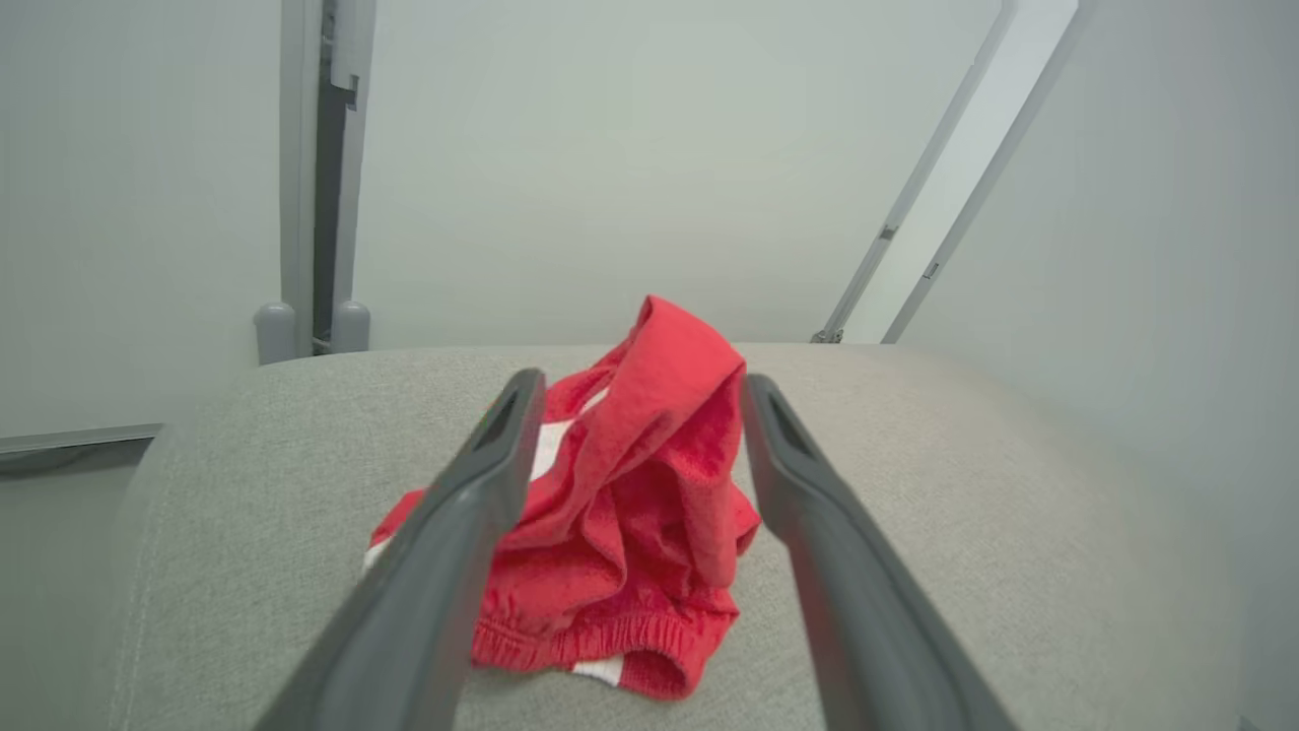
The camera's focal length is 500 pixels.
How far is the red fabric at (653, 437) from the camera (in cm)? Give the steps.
Physical size ≈ 13.9 cm
Opposite edges: (597, 659), (686, 312)
Apparent size = sqrt((686 - 597)^2 + (659 - 312)^2) = 358 px
Distance from the camera = focal length * physical size / apparent size = 500 * 13.9 / 358 = 19.4 cm
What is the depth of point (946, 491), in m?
0.387
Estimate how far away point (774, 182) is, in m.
0.877
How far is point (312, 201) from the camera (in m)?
0.524
